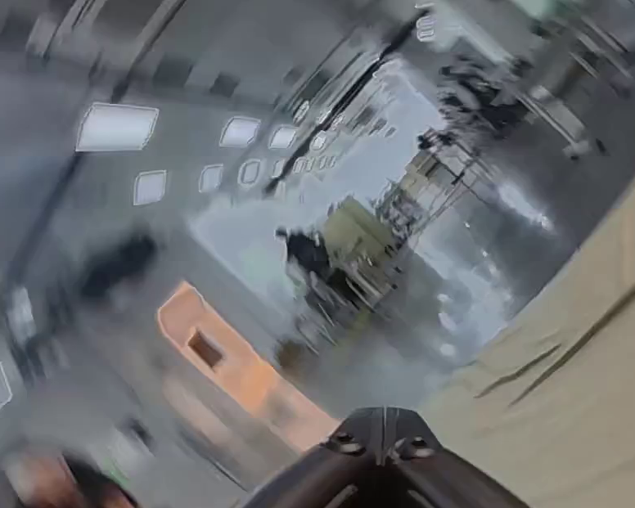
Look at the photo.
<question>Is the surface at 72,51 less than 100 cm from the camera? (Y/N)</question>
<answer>N</answer>
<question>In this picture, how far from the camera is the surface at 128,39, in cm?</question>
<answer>339.1 cm</answer>
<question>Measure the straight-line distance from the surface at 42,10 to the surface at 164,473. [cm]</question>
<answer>313.2 cm</answer>
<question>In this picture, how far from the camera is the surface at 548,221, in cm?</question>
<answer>262.6 cm</answer>
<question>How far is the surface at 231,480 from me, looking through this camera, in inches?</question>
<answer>100.7 in</answer>
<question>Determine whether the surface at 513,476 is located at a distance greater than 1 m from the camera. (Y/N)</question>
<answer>N</answer>
